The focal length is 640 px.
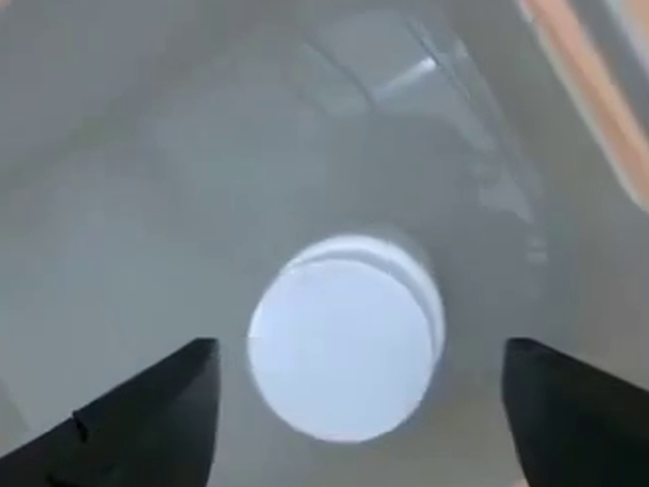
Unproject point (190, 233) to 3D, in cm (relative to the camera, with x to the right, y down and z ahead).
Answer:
(-4.1, -0.3, 19.3)

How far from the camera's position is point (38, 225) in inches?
7.78

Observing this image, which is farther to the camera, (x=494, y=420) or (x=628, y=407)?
(x=494, y=420)

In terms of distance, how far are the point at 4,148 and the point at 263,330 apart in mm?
97

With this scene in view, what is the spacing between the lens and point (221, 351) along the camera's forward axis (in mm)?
196

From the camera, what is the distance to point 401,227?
0.608 feet

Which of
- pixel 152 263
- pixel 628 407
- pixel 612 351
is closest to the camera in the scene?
pixel 628 407

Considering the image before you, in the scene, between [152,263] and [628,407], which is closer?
[628,407]

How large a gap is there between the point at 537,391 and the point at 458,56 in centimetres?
11.4

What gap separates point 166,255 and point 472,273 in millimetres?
92

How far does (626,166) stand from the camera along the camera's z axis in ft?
0.58

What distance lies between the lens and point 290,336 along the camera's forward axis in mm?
114

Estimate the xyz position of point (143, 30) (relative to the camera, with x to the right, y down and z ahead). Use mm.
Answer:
(-42, -49, 145)

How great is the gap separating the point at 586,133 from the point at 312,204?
3.10 inches

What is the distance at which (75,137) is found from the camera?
19.0 centimetres

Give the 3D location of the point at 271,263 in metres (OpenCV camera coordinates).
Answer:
(-0.016, 0.006, 0.191)

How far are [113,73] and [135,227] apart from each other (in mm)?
52

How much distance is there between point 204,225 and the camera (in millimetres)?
192

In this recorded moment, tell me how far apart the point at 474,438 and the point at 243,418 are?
70 millimetres

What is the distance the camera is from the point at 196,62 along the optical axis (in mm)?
186

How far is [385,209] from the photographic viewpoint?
0.19 meters

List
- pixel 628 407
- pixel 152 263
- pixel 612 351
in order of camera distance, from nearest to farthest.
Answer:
1. pixel 628 407
2. pixel 612 351
3. pixel 152 263

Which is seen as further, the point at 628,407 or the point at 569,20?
the point at 569,20
